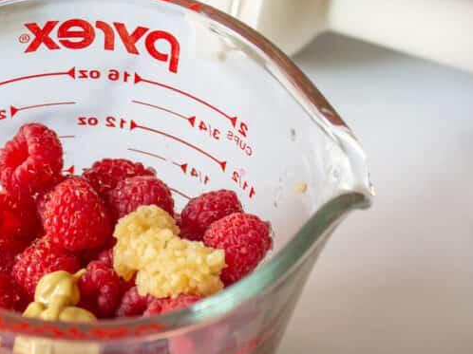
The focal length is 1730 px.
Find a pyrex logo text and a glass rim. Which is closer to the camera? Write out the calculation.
Pyrex logo text: pixel (110, 36), depth ~ 49.4 cm
Glass rim: pixel (108, 326), depth ~ 40.1 cm
Depths: 40.1 < 49.4
Answer: glass rim
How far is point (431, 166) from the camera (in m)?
0.576
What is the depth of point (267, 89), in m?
0.474
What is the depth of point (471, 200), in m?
0.567
